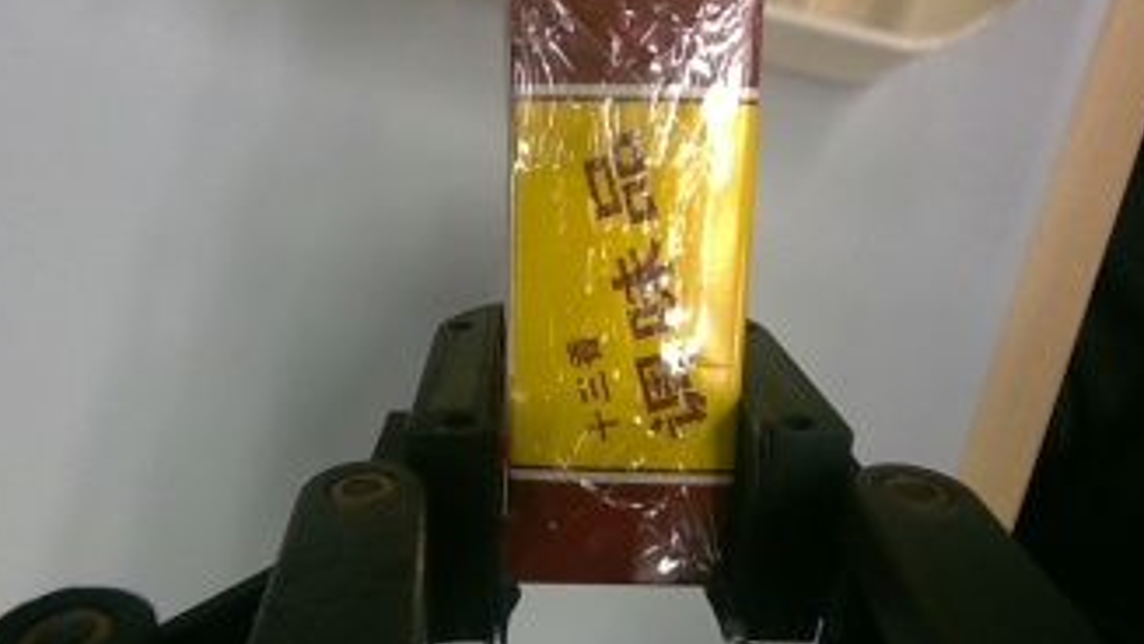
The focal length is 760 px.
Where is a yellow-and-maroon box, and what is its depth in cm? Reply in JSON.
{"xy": [634, 40], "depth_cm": 8.3}
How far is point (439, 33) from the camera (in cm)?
25.1
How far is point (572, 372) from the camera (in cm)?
8.7
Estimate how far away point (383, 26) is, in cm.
25.1
